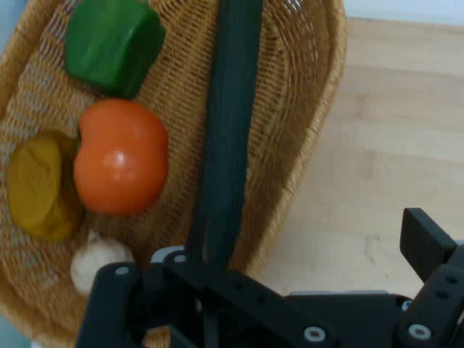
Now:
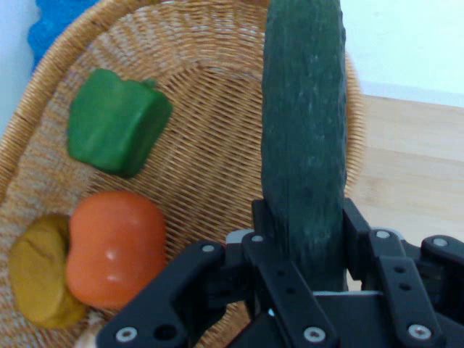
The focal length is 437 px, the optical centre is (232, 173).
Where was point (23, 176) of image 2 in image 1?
[22, 96]
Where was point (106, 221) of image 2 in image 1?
[102, 122]
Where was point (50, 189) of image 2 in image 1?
[48, 113]
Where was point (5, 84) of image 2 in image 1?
[4, 22]
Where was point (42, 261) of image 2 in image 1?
[41, 169]
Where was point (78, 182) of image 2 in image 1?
[74, 107]
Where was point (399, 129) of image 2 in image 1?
[381, 49]
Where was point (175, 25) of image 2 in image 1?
out of view
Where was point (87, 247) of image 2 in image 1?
[85, 145]
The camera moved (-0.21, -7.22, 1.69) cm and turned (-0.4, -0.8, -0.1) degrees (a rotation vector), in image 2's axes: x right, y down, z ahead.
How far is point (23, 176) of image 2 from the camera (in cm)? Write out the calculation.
Match in image 1: (22, 96)
Lens distortion: small
Corrected for the turn = (22, 96) rotated by (0.4, 0.8, 0.1) degrees = (29, 93)
Parallax in y = 93 − 176 = -83 px
Pixels from centre = 93 − 173 = -80 px
Depth = (focal length × move down − pixels from centre × move ahead) / parallax = (437 × (-7.22) − (-80) × 1.69) / (-83) = (-3155.14 − (-135.2)) / (-83) = -3019.94 / (-83) = 36.4 cm
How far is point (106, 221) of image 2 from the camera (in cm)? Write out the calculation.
Match in image 1: (102, 122)
Lens distortion: small
Corrected for the turn = (102, 122) rotated by (0.4, 0.8, 0.1) degrees = (109, 119)
Parallax in y = 119 − 221 = -102 px
Pixels from centre = 119 − 173 = -54 px
Depth = (focal length × move down − pixels from centre × move ahead) / parallax = (437 × (-7.22) − (-54) × 1.69) / (-102) = (-3155.14 − (-91.26)) / (-102) = -3063.88 / (-102) = 30.0 cm
